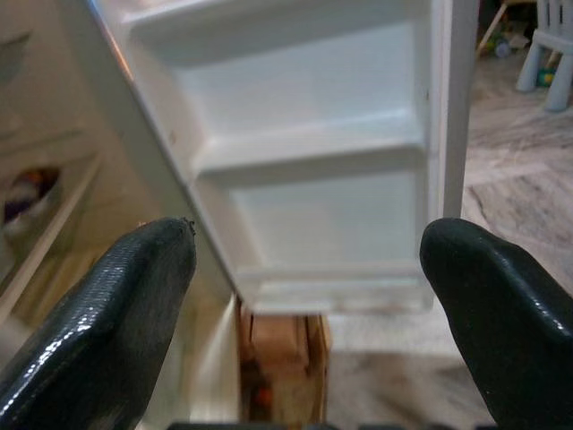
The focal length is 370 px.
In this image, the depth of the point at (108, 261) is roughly 2.8 inches.
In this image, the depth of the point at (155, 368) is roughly 3.1 inches.
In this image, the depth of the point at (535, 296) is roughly 2.5 inches.
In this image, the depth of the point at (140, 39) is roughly 17.8 inches.
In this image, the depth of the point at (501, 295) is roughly 2.8 inches.
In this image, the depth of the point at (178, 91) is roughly 19.9 inches.
